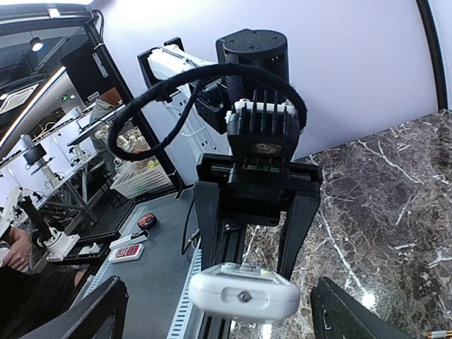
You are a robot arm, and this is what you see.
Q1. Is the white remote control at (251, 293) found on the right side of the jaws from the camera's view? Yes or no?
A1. Yes.

